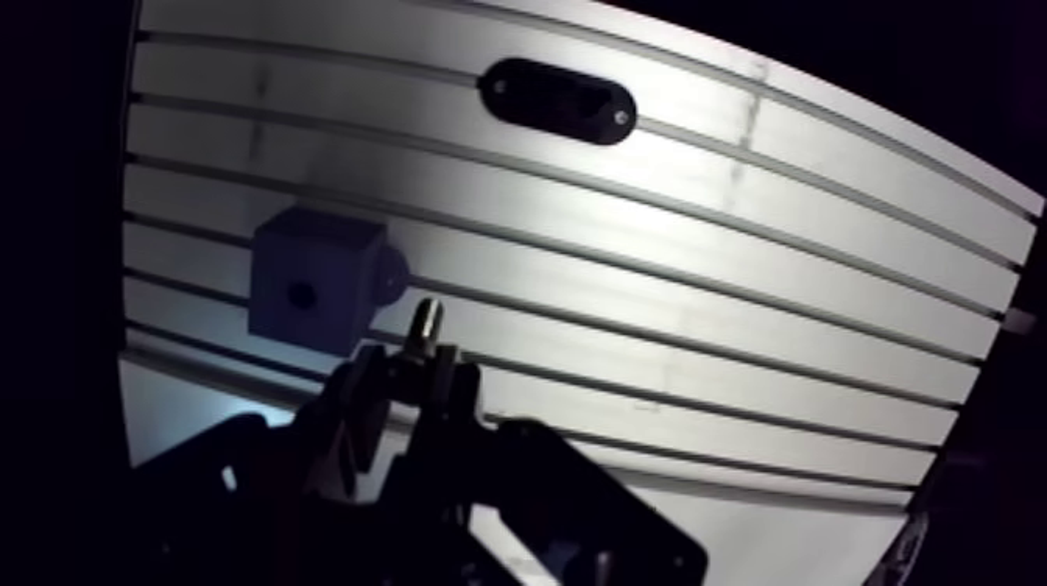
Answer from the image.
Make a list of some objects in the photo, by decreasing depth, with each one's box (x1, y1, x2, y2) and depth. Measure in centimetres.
- black oval plate: [478, 58, 637, 145]; 37.6 cm
- purple box: [249, 209, 408, 355]; 36.1 cm

